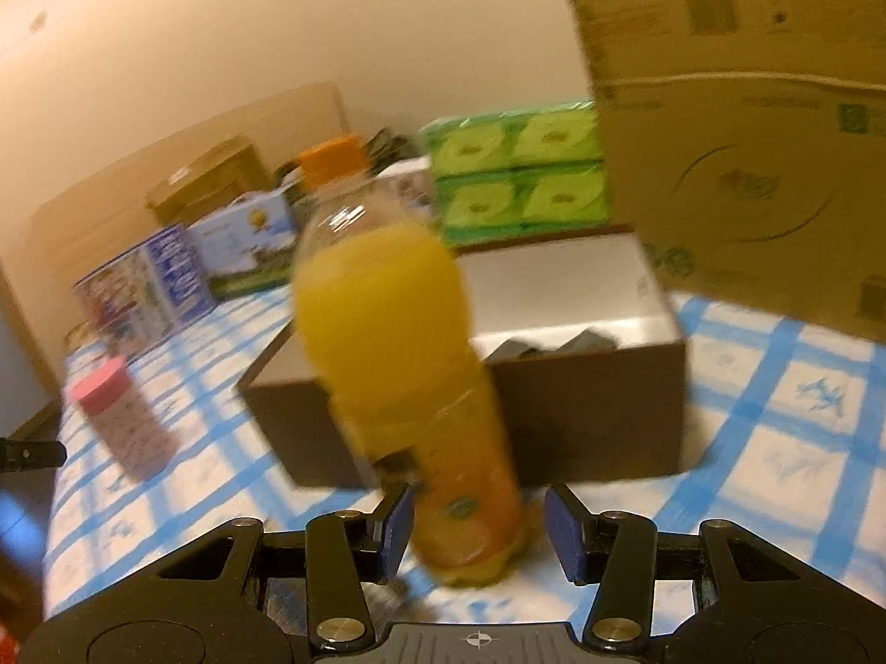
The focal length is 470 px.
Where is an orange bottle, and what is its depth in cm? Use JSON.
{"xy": [404, 349], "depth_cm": 20.4}
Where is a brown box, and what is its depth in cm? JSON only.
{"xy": [580, 399], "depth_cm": 29.7}
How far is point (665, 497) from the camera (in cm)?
31.5
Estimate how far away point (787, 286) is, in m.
0.433
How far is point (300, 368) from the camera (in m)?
0.437
